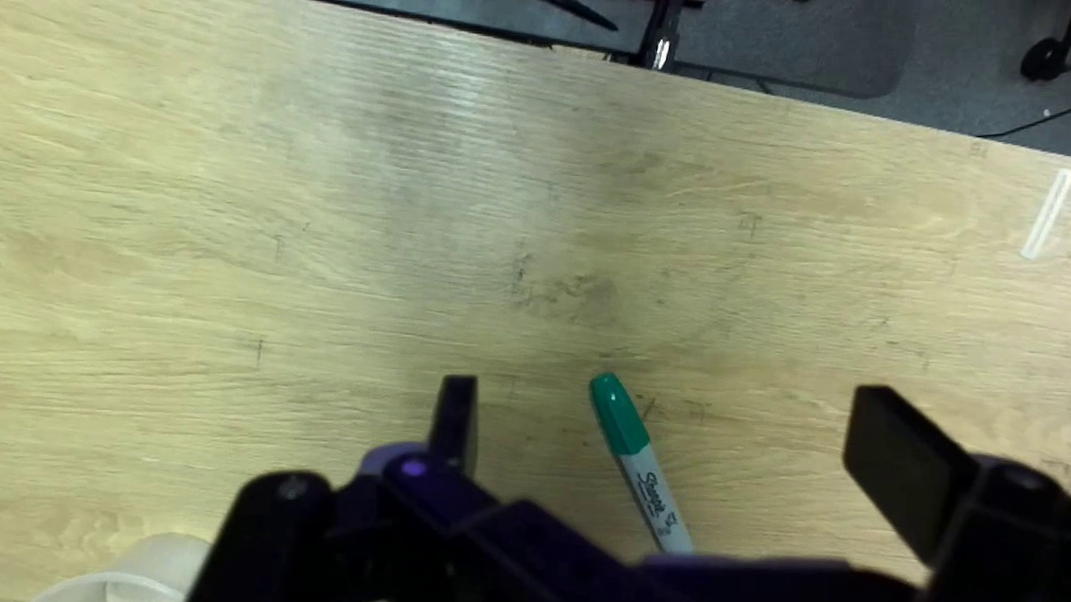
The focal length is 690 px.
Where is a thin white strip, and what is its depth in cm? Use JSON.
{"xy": [1047, 213], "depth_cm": 43.6}
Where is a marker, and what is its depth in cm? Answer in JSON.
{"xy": [646, 472], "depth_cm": 42.9}
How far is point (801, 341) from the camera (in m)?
0.441
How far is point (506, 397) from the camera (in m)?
0.432
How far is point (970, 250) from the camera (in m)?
0.437
